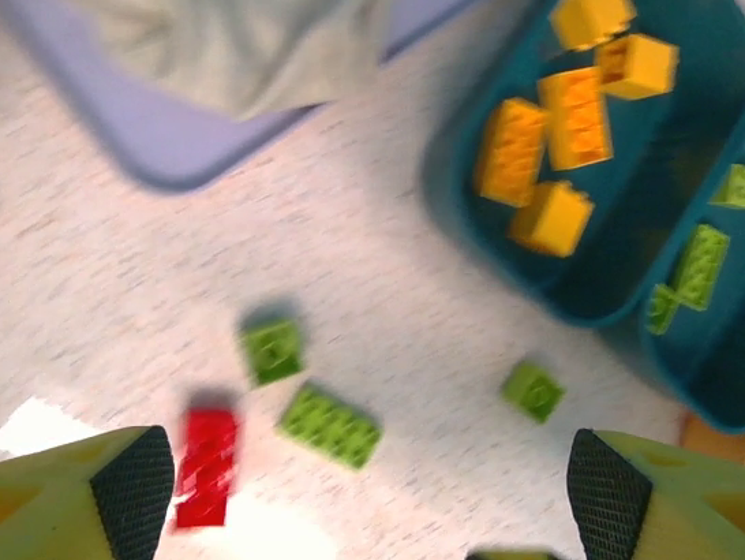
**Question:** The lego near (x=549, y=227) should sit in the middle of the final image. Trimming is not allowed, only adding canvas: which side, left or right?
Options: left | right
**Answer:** right

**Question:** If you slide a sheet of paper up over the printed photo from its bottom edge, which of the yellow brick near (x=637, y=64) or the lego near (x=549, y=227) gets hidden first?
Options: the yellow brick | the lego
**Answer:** the lego

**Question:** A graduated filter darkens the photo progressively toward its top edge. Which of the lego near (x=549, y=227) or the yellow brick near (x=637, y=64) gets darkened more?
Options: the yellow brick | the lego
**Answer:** the yellow brick

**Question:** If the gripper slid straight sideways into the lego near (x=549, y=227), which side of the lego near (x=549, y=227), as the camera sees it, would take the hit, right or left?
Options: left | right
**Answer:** left

